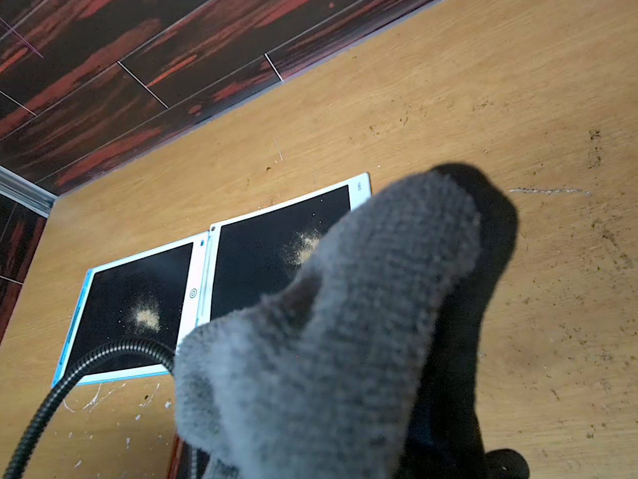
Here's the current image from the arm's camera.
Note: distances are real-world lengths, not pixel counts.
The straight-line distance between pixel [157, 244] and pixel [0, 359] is 38.5 centimetres.
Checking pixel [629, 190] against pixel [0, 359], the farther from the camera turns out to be pixel [0, 359].
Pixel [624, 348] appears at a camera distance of 26.6 centimetres.
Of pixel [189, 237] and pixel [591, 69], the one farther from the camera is pixel [189, 237].
